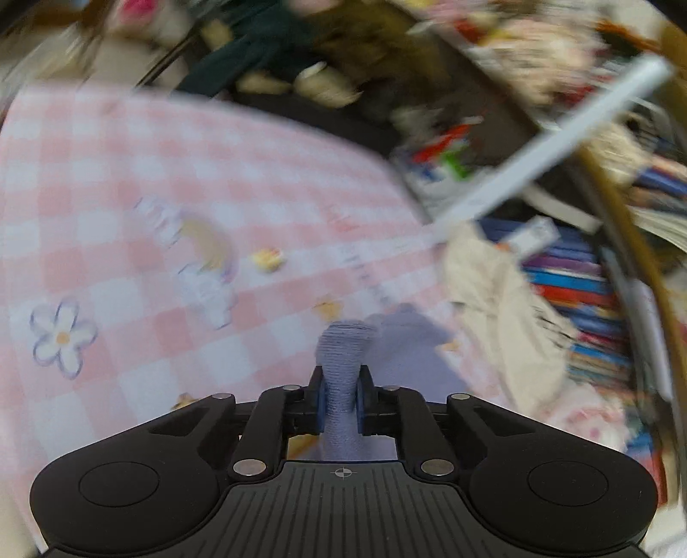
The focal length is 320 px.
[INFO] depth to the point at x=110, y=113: 18 cm.
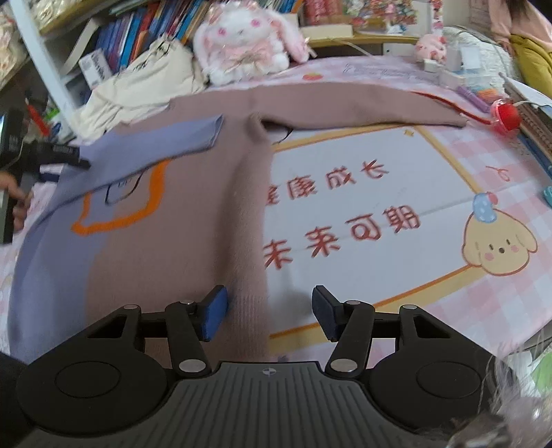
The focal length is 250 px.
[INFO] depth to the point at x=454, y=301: 14 cm.
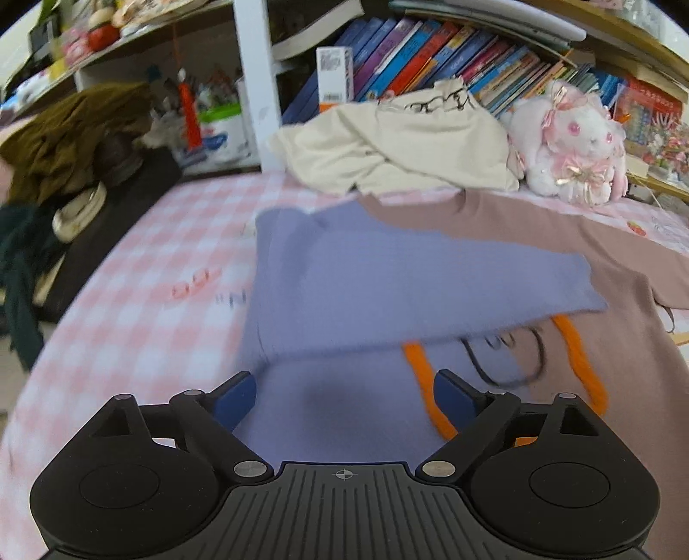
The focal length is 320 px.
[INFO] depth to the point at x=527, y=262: 26 cm.
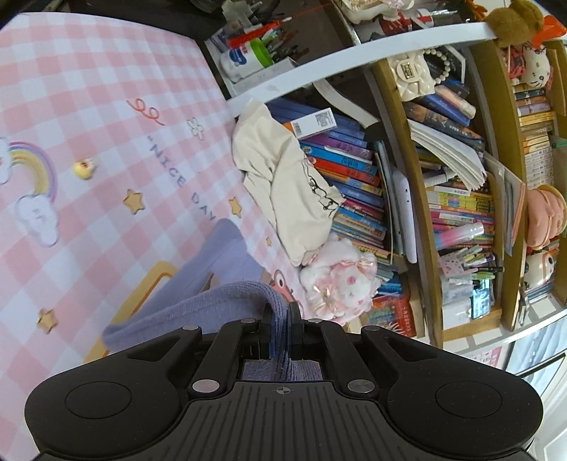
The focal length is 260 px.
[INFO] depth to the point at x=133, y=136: 24 cm.
